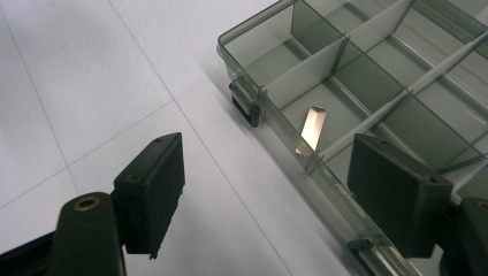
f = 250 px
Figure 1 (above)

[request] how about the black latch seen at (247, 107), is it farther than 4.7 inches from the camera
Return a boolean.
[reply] true
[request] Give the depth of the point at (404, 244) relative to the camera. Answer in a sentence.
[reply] I'd estimate 2.8 inches.
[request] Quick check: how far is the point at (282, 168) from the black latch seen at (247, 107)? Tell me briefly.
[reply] Estimated: 1.9 inches.
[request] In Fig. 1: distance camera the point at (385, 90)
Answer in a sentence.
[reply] It's about 5.9 inches away.
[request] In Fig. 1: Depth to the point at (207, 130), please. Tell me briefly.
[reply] 7.2 inches or so.
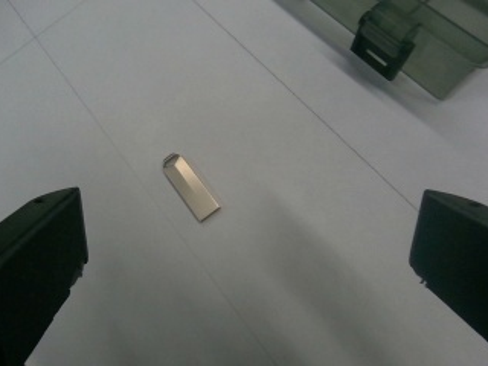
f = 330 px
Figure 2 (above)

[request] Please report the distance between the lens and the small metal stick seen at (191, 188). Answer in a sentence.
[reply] It's 6.6 inches away.
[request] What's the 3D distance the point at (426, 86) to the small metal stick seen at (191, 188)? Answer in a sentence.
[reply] The distance is about 4.9 inches.
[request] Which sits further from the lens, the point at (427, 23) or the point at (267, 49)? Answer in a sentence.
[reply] My answer is the point at (267, 49).
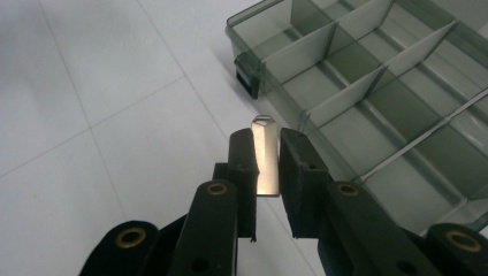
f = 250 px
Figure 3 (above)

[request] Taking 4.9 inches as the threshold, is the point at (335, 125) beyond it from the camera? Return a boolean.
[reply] true
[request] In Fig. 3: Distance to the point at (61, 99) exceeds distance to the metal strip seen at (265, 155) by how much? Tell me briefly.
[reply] 5.2 inches, approximately.
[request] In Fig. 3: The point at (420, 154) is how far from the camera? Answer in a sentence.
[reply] I'd say 6.9 inches.
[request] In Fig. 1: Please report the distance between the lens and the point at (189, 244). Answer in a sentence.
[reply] That's 6.2 inches.
